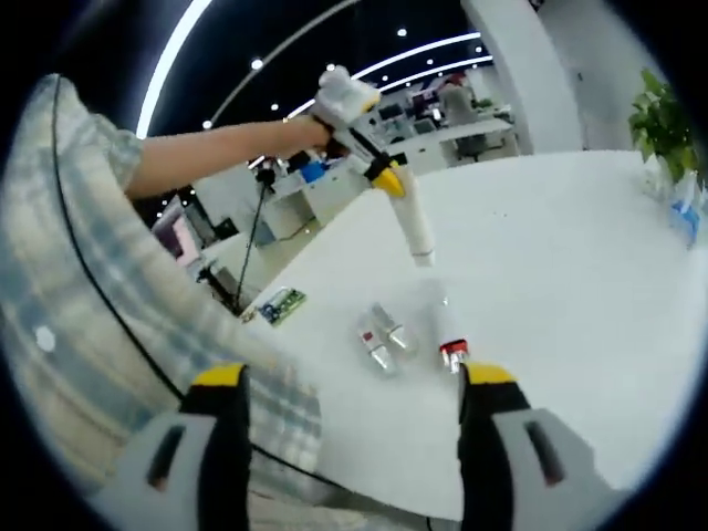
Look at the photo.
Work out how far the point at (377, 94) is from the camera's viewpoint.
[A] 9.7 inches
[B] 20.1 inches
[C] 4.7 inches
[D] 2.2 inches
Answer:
[A]
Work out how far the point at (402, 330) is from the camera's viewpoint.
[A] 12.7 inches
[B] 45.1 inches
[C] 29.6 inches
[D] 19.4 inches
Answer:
[A]
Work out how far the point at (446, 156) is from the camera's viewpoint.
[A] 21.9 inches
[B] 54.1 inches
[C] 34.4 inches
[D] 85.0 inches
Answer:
[D]
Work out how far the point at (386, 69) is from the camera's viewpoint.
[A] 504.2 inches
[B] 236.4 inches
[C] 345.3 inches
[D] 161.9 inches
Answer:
[D]
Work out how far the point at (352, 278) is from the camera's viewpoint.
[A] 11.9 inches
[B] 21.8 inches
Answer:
[B]
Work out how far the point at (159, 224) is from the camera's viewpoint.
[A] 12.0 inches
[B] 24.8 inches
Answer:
[B]
